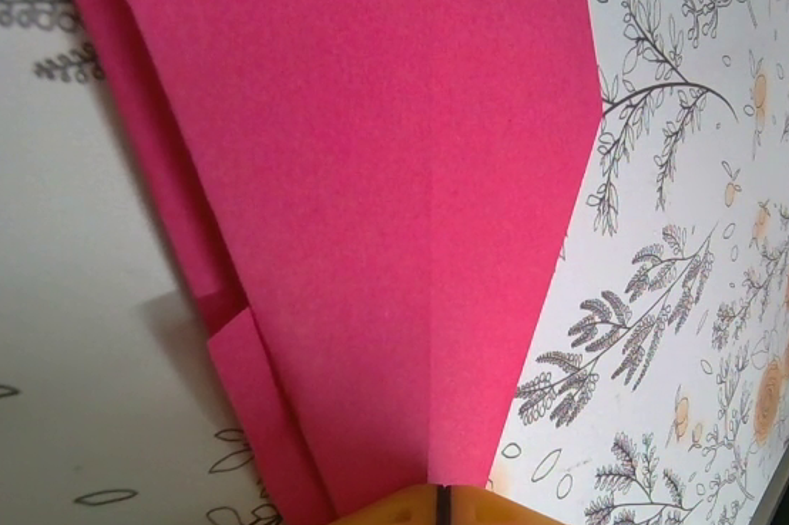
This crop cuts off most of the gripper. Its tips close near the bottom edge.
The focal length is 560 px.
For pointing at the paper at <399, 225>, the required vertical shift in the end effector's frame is up.
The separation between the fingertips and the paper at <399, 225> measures 0.05 meters.
